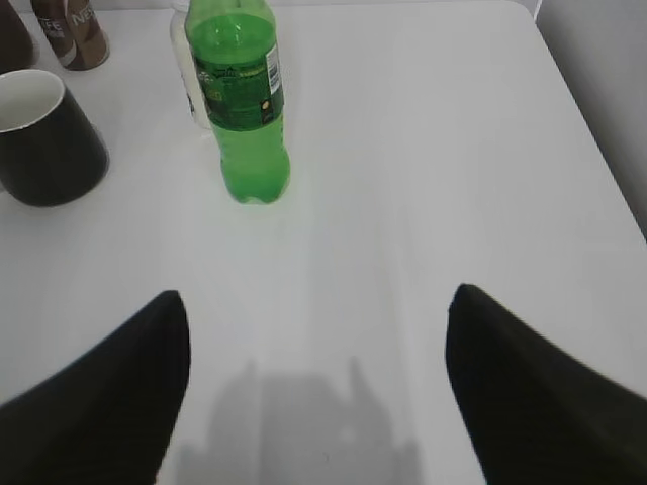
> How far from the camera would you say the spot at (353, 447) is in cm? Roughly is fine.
30 cm
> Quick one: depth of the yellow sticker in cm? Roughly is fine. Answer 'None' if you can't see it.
None
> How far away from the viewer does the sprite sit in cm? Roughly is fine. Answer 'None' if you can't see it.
33 cm
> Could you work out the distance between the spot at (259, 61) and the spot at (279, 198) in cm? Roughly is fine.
13 cm
